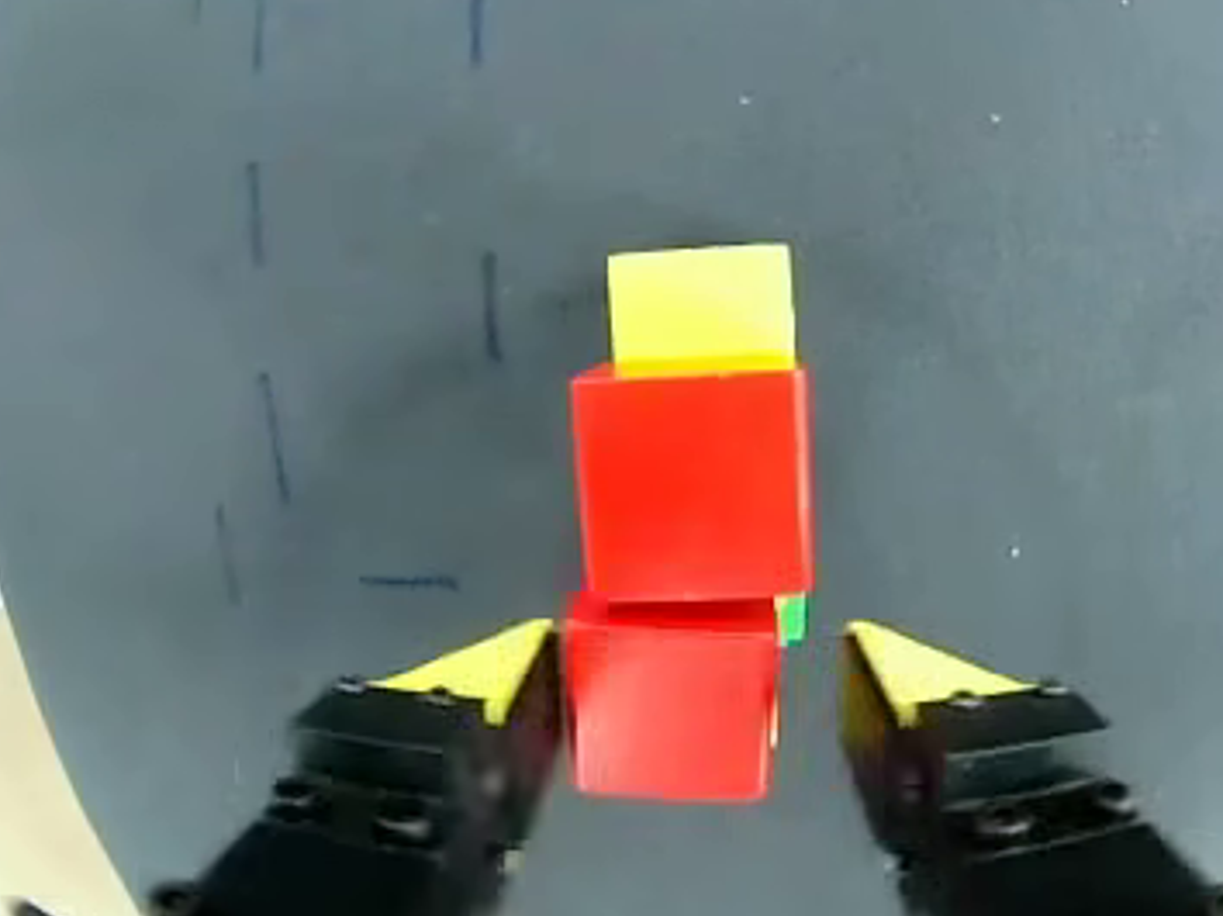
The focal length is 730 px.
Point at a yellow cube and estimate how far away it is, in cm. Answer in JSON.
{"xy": [689, 309], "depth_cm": 11.9}
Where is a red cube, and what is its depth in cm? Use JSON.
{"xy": [689, 461], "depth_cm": 9.1}
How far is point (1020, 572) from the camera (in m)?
0.214
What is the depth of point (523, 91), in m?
0.204
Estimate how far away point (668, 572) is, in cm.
9.2
